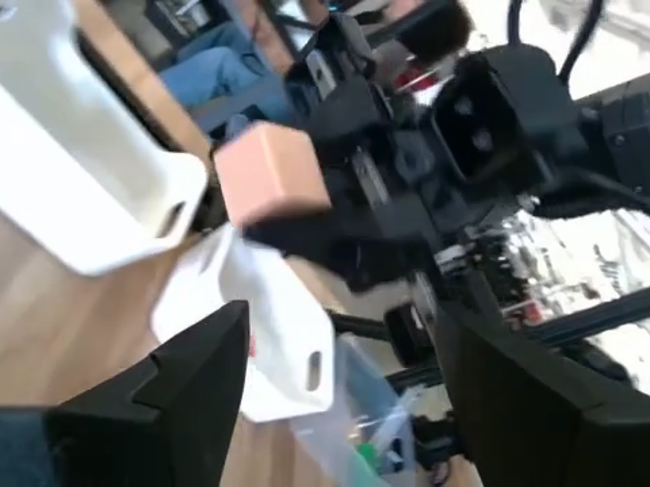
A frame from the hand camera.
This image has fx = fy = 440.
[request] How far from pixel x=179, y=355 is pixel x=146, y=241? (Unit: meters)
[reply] I get 0.266 meters.
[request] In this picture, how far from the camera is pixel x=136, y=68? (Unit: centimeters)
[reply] Depth: 55.2 centimeters.
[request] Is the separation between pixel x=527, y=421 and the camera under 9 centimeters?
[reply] yes
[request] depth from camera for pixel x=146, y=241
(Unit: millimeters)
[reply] Looks like 317 millimeters.
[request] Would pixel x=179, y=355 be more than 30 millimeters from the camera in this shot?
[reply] yes
